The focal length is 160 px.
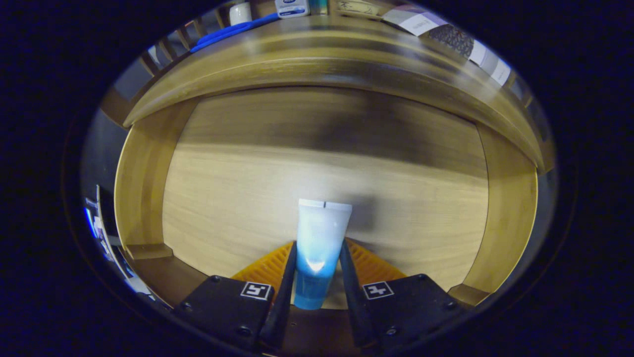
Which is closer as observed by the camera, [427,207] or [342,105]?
[427,207]

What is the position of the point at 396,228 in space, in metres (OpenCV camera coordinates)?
(0.071, 0.051, 0.134)

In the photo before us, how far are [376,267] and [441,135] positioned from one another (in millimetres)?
200

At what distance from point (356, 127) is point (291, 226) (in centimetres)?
13.7

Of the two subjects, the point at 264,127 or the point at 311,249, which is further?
the point at 264,127

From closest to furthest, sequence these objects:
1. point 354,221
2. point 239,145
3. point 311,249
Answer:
point 311,249 < point 354,221 < point 239,145

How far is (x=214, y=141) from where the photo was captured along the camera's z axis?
0.17m

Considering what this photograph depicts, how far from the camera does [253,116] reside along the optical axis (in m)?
0.17

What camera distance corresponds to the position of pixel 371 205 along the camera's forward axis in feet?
0.46

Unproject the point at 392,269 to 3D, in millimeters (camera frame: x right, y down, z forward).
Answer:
(48, 69, 85)

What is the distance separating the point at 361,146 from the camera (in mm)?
158

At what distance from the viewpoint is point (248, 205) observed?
0.15 metres

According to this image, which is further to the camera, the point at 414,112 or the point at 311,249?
the point at 414,112

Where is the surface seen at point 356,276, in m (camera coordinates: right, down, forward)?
(0.022, 0.068, 0.081)

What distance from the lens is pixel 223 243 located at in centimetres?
13.6

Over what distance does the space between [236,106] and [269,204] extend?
16.9 cm

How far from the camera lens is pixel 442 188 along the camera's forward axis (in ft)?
0.46

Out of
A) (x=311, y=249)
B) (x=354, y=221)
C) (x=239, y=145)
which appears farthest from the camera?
(x=239, y=145)

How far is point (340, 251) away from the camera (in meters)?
0.12

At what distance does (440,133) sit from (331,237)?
0.670 feet

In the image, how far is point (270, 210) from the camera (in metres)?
0.14

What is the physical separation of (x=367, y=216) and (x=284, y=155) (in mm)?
106

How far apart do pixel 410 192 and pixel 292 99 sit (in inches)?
7.38
